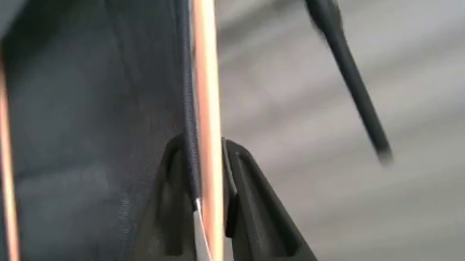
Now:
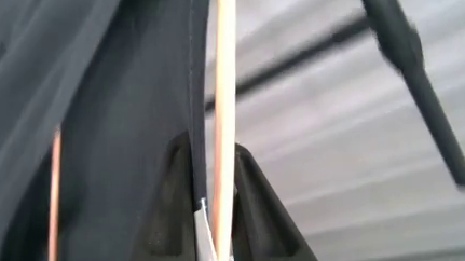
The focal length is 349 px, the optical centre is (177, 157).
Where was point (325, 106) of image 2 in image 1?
[285, 131]
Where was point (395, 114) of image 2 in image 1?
[348, 144]
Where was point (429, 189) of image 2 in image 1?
[380, 223]
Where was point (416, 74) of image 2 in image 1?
[347, 60]
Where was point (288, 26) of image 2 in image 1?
[256, 52]
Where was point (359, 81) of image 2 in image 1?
[316, 109]
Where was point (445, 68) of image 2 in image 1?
[389, 103]
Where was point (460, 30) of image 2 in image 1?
[401, 69]
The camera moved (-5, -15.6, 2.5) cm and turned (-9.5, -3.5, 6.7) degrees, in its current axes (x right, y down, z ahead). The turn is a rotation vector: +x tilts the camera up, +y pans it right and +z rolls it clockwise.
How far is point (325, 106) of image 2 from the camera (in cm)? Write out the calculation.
Same point in image 1: (285, 131)
Lens distortion: small
Without the rotation = (285, 131) rotated by (9.5, 3.5, -6.7) degrees = (305, 56)
Disparity in y = 56 - 106 = -50 px
Pixels from centre = 56 - 157 = -101 px
Depth = (focal length * move down - pixels from centre * move ahead) / disparity = (349 * (-15.6) - (-101) * 2.5) / (-50) = (-5444.4 - (-252.5)) / (-50) = -5191.9 / (-50) = 103.8 cm
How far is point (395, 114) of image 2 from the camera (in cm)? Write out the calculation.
Same point in image 1: (348, 144)
Lens distortion: small
Without the rotation = (348, 144) rotated by (9.5, 3.5, -6.7) degrees = (374, 61)
Disparity in y = 61 - 114 = -53 px
Pixels from centre = 61 - 157 = -96 px
Depth = (focal length * move down - pixels from centre * move ahead) / disparity = (349 * (-15.6) - (-96) * 2.5) / (-53) = (-5444.4 - (-240)) / (-53) = -5204.4 / (-53) = 98.2 cm
